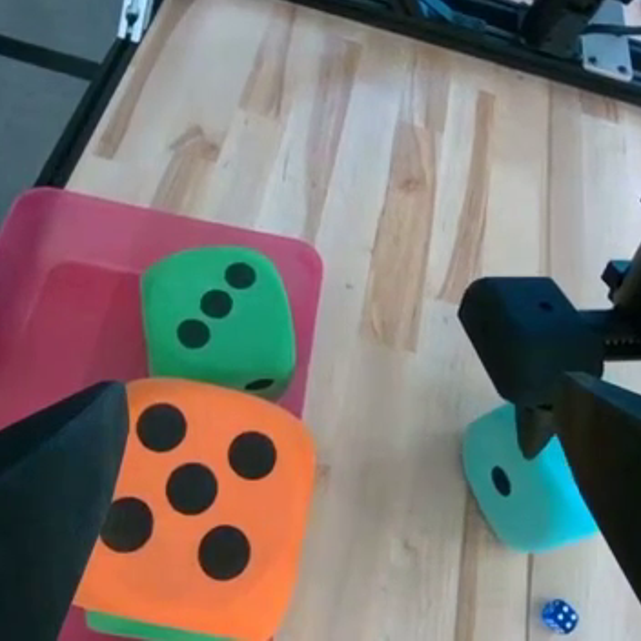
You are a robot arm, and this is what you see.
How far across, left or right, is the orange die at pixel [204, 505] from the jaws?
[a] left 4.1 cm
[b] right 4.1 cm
a
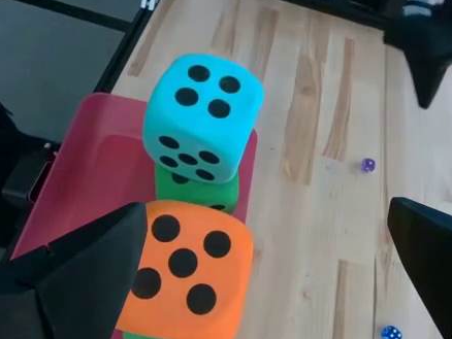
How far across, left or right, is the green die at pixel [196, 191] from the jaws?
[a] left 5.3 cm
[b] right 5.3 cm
a
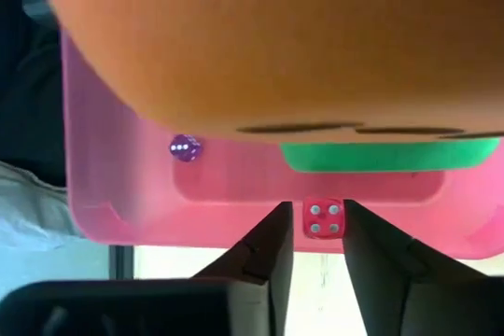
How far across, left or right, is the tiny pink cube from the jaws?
Left 0.1 cm
